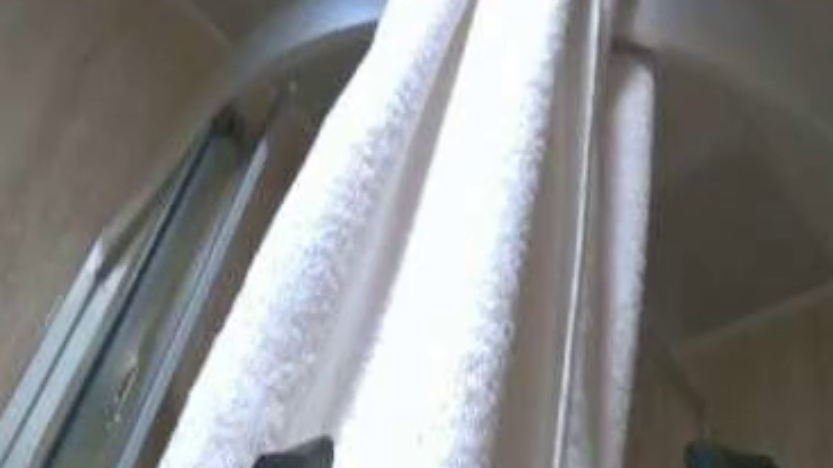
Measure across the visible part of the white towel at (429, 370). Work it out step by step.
True size ≈ 19.0 cm
Edges: (244, 284), (621, 460)
Size in pixels = sqrt((621 - 244)^2 + (460 - 284)^2) = 416 px
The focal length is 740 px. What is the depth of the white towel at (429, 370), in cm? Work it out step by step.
Distance = focal length * true size / size in pixels = 740 * 19.0 / 416 = 33.8 cm
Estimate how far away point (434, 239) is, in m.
0.337
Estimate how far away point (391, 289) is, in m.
0.332
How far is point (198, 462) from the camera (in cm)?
25.7
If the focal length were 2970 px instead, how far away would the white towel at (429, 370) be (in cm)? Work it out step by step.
Distance = focal length * true size / size in pixels = 2970 * 19.0 / 416 = 135.6 cm
